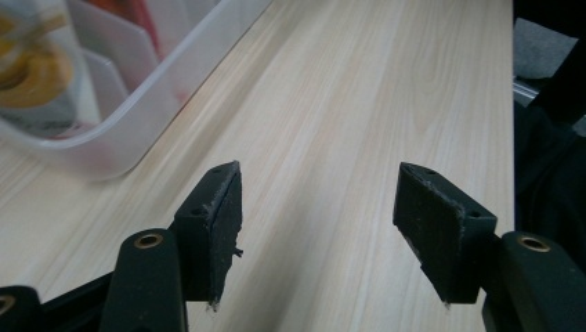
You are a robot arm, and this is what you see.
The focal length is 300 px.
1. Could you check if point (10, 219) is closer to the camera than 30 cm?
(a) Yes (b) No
a
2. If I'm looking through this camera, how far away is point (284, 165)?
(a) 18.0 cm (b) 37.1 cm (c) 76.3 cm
a
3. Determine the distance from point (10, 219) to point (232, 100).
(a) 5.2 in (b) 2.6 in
a
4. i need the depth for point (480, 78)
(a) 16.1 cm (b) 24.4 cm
b
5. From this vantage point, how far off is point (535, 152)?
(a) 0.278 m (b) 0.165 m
a
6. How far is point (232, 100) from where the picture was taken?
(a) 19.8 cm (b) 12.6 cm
a
